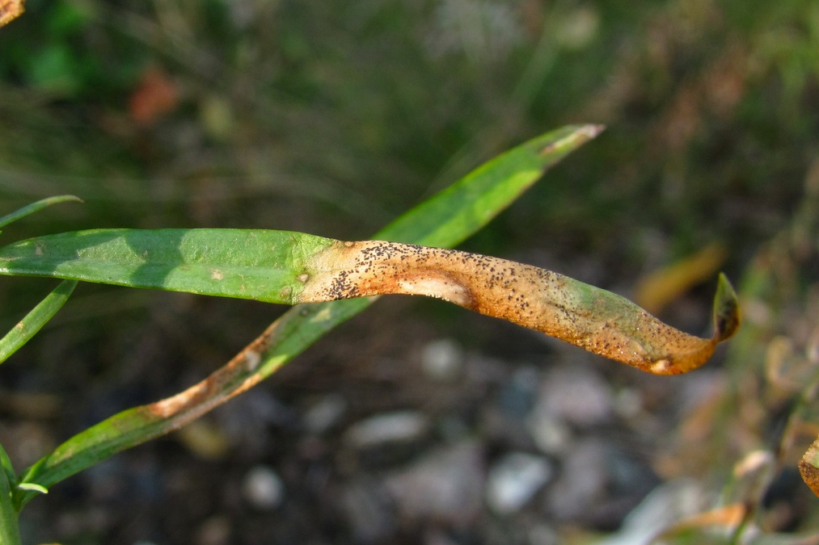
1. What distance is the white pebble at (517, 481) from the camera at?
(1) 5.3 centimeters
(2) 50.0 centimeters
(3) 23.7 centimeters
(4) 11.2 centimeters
(3) 23.7 centimeters
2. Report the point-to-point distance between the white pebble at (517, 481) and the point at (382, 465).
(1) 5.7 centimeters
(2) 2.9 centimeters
(2) 2.9 centimeters
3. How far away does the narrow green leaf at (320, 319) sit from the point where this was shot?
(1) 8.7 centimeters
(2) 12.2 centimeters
(1) 8.7 centimeters
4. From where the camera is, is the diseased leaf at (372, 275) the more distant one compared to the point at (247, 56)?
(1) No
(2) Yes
(1) No
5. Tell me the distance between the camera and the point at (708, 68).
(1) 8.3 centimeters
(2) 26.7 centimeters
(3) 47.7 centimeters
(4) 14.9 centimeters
(2) 26.7 centimeters
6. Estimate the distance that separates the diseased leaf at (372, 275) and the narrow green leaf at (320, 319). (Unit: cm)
1.8 centimeters
